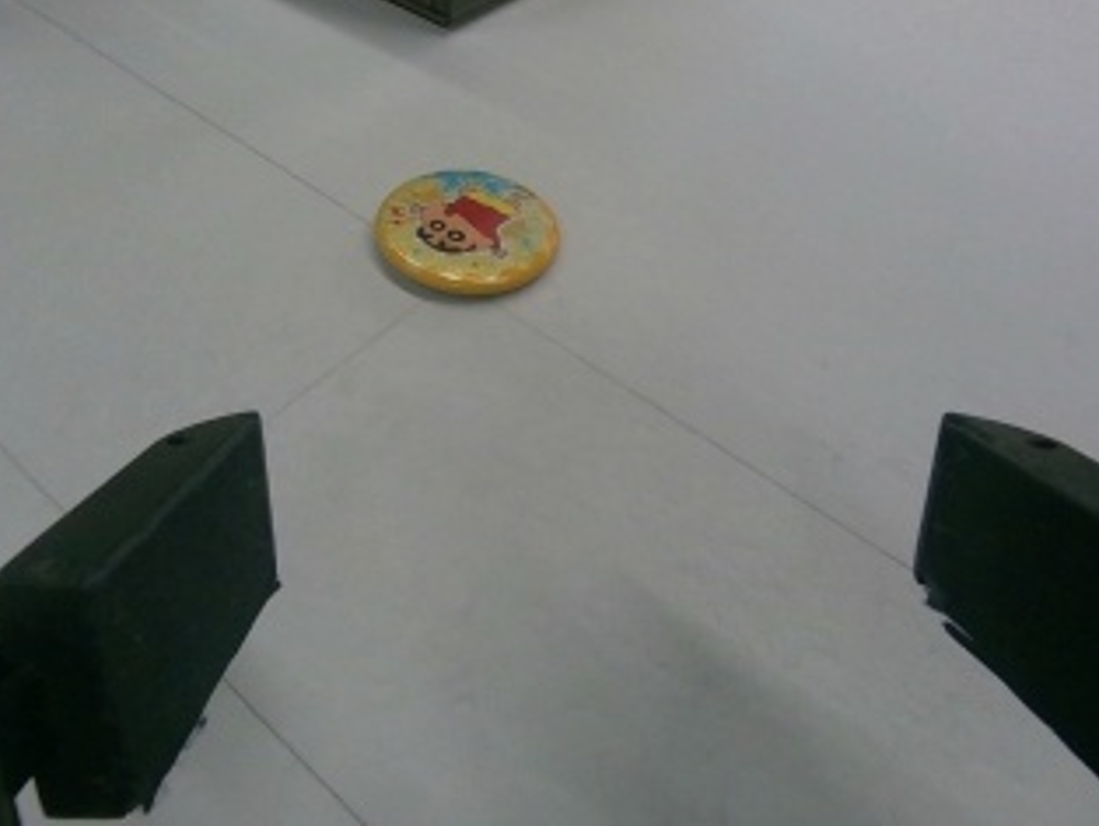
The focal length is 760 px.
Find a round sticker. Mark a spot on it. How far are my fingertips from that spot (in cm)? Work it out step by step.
Where the fingertips would meet: at (583, 463), depth ≈ 11.2 cm
Round sticker: at (467, 225), depth ≈ 18.0 cm
Forward = object depth - fingertip depth = 18.0 - 11.2 = 6.8 cm
Right of the fingertips ≈ -2.2 cm
Down from the fingertips ≈ -5.1 cm
Distance = √(forward² + right² + down²) = √(6.8² + (-2.2)² + (-5.1)²) = 8.8 cm
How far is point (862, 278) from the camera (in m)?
0.189
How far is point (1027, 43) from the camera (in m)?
0.268
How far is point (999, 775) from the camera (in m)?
0.121
